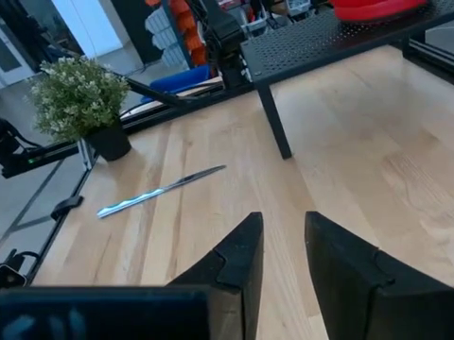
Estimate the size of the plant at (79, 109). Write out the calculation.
Actual size ≈ 15.6 cm
Endpoints: (79, 58), (79, 138)
Apparent size = 138 - 58 = 80 px
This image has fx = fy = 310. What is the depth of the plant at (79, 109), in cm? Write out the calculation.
Depth = focal length · actual size / apparent size = 310 · 15.6 / 80 = 60.5 cm
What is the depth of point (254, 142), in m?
0.55
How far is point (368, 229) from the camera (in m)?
0.34
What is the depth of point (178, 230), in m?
0.43
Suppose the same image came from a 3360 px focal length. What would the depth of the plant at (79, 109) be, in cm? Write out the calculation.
Depth = focal length · actual size / apparent size = 3360 · 15.6 / 80 = 655.2 cm
